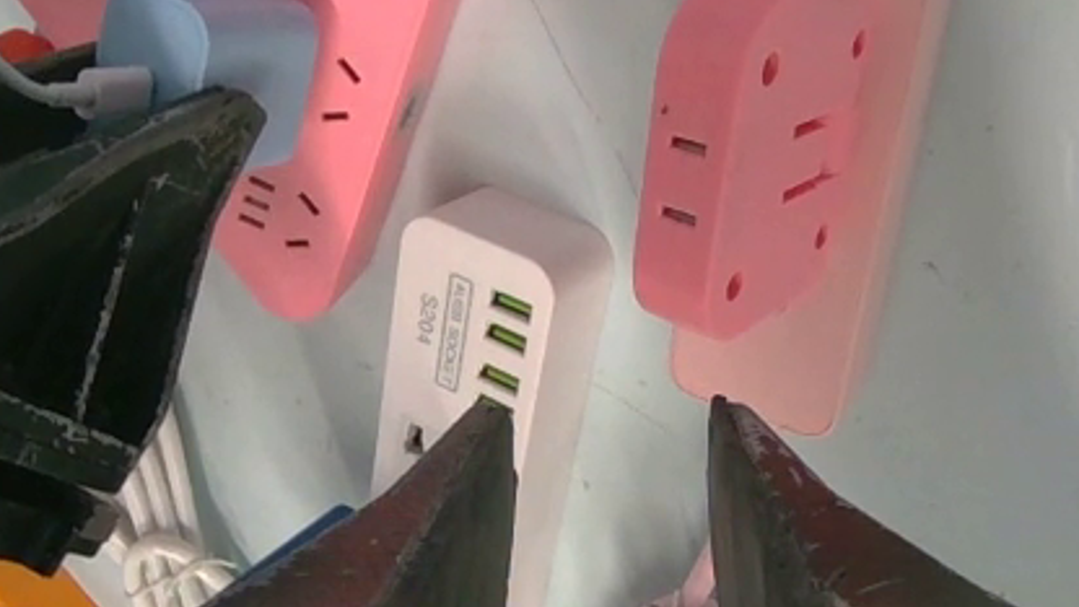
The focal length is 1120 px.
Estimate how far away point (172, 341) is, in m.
0.23
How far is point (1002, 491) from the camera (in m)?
0.27
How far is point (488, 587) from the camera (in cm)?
10.8
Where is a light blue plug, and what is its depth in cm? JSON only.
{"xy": [219, 37], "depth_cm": 23.5}
